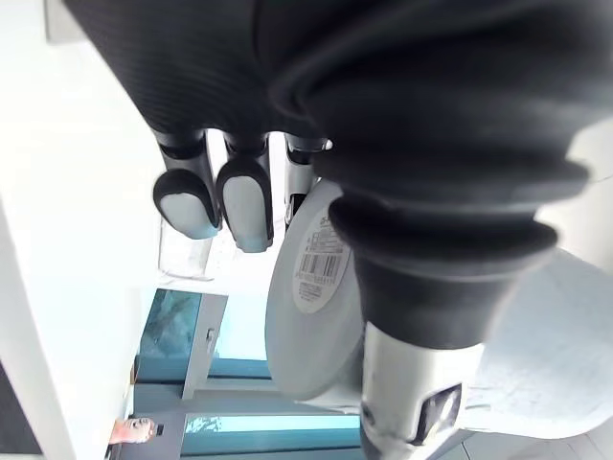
Operator: distance camera the surface at (564,271)
Measure in inches. Number only.
Robot: 4.1
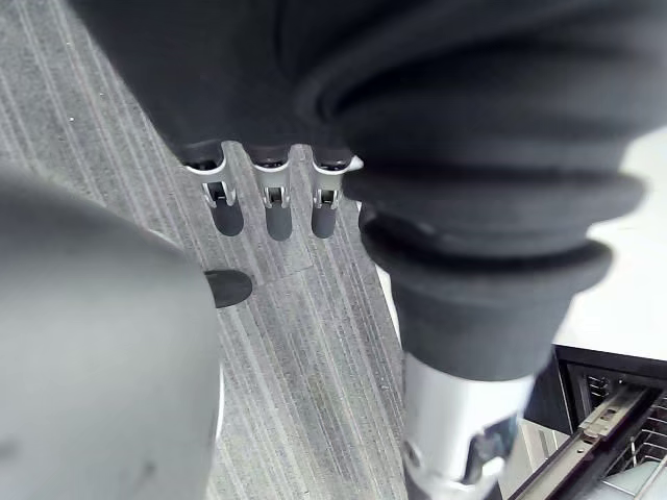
Operator: distance camera the surface at (522,92)
Measure in inches. Number only.
Robot: 1.7
